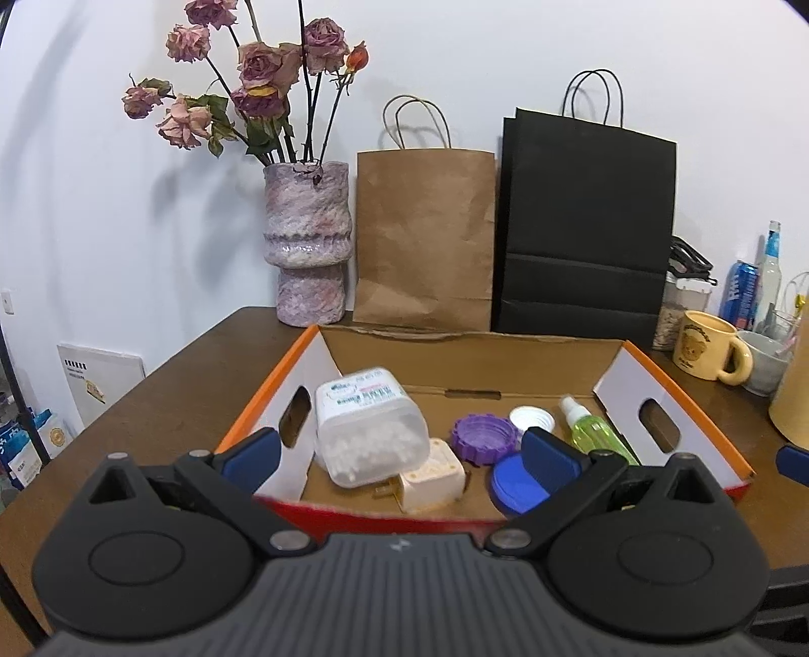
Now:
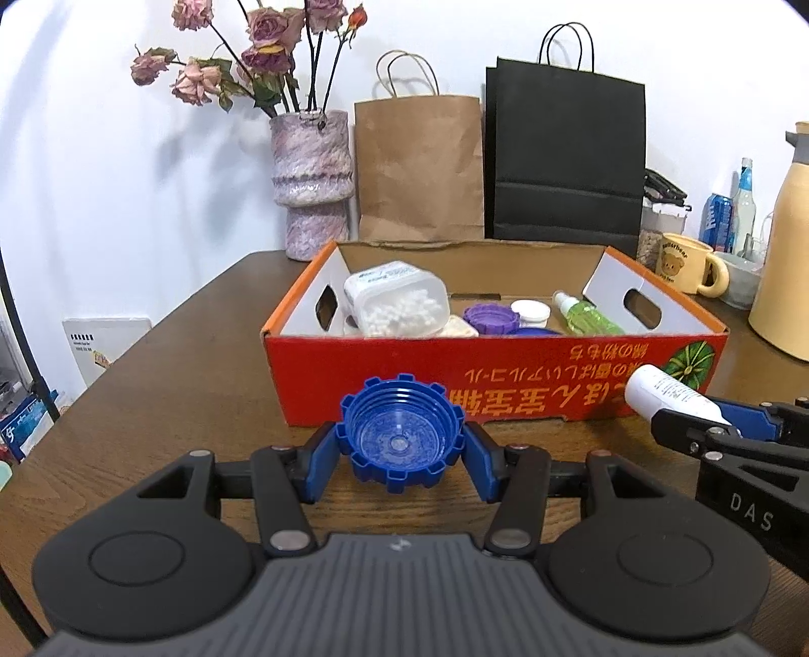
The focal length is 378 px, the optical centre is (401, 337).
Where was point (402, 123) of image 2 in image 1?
[408, 179]
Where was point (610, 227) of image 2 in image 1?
[628, 306]
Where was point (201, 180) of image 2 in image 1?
[196, 224]
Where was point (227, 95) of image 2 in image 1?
[217, 139]
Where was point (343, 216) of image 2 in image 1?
[339, 279]
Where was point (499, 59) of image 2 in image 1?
[519, 110]
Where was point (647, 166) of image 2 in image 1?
[674, 233]
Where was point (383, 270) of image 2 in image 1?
[359, 383]
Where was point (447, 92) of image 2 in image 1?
[459, 145]
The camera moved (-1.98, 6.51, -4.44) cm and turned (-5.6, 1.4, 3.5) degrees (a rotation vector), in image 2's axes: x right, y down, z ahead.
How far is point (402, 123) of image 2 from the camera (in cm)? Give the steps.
In image 1: (408, 179)
Lens distortion: too large to triangulate
Depth ≈ 54.0 cm
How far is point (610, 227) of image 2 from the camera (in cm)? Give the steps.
In image 1: (628, 306)
Lens distortion: too large to triangulate
Depth ≈ 52.6 cm
